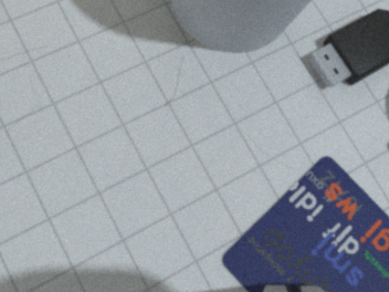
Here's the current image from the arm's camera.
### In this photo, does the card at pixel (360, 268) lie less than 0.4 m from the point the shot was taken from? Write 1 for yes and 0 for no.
1

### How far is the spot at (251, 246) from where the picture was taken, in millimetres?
159 mm.

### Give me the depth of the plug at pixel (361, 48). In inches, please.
6.7 in.

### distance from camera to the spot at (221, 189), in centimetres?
16.4 cm.

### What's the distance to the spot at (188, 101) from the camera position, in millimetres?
170 mm.

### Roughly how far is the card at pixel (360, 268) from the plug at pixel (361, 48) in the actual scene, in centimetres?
7.8 cm.

